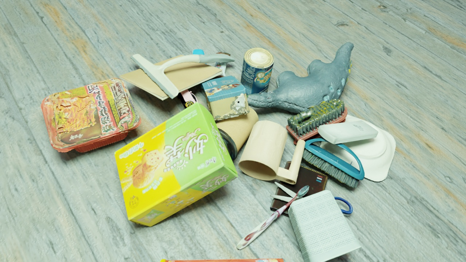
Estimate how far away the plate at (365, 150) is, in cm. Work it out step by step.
Edge pixels: (334, 124), (391, 163)
Real size ≈ 16.2 cm
Size in pixels = √((391 − 334)² + (163 − 124)²) = 69 px
Focal length ≈ 330 px
Distance = focal length × real size ÷ size in pixels = 330 × 16.2 ÷ 69 = 77.5 cm
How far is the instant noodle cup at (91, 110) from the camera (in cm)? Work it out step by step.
Edge pixels: (46, 128), (133, 105)
Real size ≈ 20.1 cm
Size in pixels = √((133 − 46)² + (128 − 105)²) = 90 px
Distance = focal length × real size ÷ size in pixels = 330 × 20.1 ÷ 90 = 73.7 cm
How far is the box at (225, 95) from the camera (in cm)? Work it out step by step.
Edge pixels: (221, 77), (231, 118)
Real size ≈ 9.7 cm
Size in pixels = √((231 − 221)² + (118 − 77)²) = 42 px
Distance = focal length × real size ÷ size in pixels = 330 × 9.7 ÷ 42 = 76.2 cm
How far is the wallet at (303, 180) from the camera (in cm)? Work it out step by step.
Edge pixels: (290, 161), (273, 211)
Real size ≈ 11.1 cm
Size in pixels = √((290 − 273)² + (211 − 161)²) = 53 px
Distance = focal length × real size ÷ size in pixels = 330 × 11.1 ÷ 53 = 69.1 cm
